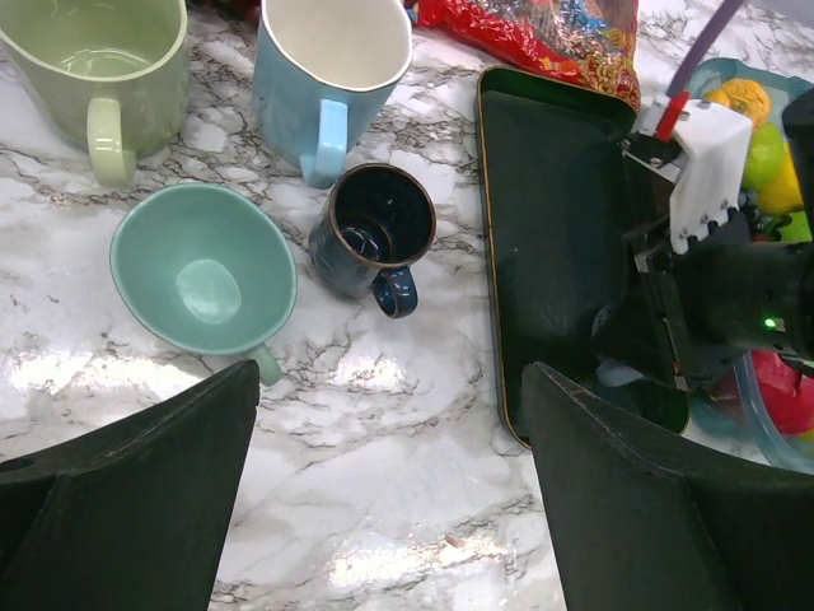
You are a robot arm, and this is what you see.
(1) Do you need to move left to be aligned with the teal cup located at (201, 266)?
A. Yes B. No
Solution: A.
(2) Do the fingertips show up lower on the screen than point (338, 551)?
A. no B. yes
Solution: A.
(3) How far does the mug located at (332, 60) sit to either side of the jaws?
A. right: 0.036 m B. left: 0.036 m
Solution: B.
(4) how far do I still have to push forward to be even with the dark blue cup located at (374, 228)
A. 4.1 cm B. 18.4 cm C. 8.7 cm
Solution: B.
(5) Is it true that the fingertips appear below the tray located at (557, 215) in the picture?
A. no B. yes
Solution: B.
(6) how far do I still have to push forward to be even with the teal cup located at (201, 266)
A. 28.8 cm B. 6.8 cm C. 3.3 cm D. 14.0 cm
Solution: D.
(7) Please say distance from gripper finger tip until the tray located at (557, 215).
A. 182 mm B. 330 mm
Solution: B.
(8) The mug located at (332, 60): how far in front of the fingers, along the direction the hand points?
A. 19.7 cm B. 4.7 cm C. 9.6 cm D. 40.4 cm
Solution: A.
